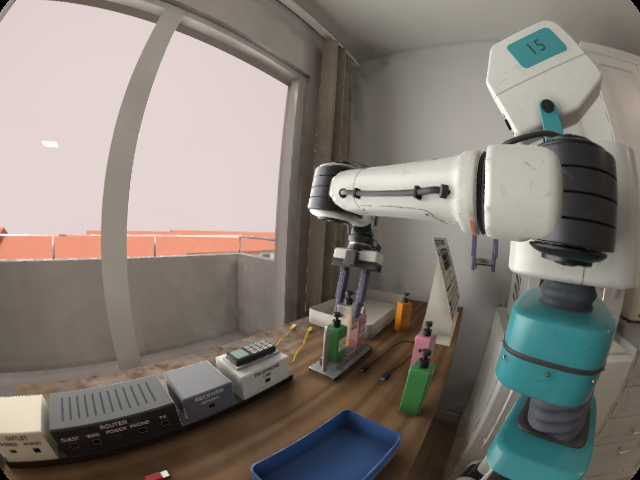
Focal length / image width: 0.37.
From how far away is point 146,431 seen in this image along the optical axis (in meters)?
0.21

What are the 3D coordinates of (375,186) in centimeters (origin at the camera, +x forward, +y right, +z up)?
(25.6, 6.2, 6.0)

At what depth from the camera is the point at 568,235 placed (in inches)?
3.79

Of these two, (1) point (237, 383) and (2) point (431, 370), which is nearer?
(2) point (431, 370)

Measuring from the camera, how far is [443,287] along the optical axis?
753 millimetres

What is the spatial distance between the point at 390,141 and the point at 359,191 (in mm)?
1274

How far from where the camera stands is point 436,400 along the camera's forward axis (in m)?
0.40

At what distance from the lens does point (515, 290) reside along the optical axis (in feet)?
2.43

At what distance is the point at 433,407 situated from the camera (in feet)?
1.25

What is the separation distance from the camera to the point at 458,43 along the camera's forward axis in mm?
989

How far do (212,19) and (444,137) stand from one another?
1333 mm

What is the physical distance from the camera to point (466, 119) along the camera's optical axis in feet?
3.44

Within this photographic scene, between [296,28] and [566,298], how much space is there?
1.63 metres

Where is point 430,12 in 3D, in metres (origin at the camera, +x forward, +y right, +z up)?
(0.807, 0.641, 1.319)

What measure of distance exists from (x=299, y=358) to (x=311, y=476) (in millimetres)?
391

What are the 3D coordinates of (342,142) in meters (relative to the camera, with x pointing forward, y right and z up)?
(1.221, 0.123, 0.535)

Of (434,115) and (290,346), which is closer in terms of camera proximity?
(290,346)

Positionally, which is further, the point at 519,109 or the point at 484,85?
the point at 484,85

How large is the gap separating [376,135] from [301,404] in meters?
1.47

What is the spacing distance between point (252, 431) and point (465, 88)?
1.75 m

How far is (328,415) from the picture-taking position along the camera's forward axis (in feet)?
1.25

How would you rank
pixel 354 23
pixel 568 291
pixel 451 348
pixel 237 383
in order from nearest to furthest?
pixel 568 291 < pixel 237 383 < pixel 451 348 < pixel 354 23

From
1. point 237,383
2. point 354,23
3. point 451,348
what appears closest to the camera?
point 237,383
